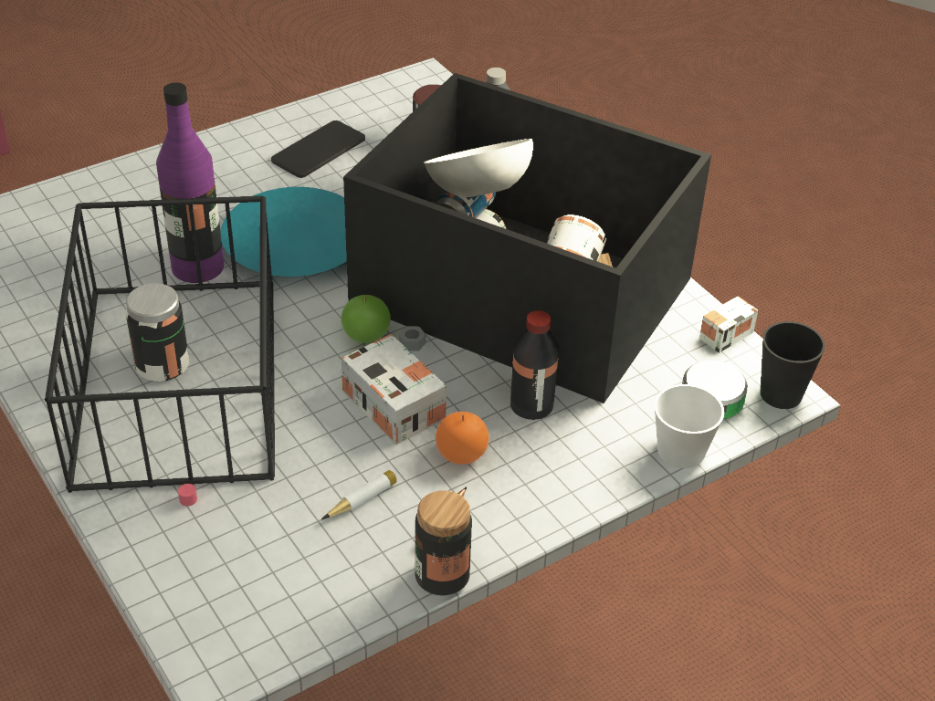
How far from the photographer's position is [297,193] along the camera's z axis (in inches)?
86.59

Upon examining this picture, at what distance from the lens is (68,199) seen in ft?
7.21

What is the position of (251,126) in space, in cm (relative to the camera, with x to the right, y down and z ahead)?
(-35.5, -36.9, 235.7)

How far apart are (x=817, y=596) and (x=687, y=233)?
1.11 metres

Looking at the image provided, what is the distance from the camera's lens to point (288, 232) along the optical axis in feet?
7.04

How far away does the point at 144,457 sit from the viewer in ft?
5.68

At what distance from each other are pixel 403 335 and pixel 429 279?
0.09 metres

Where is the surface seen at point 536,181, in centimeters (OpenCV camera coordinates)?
(10.2, -25.0, 211.5)

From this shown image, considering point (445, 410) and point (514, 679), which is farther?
point (514, 679)

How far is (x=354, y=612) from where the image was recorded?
163.8 centimetres

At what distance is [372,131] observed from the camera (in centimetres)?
235.5

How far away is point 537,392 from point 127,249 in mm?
681

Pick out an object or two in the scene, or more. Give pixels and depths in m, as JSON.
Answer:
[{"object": "bottle", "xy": [188, 182], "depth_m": 1.941}, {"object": "jar", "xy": [157, 332], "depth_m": 1.843}]

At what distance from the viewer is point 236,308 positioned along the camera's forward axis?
2020 millimetres

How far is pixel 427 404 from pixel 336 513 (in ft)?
0.63

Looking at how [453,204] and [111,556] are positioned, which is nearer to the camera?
[111,556]

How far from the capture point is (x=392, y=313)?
2.00 meters

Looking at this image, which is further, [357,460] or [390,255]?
[390,255]
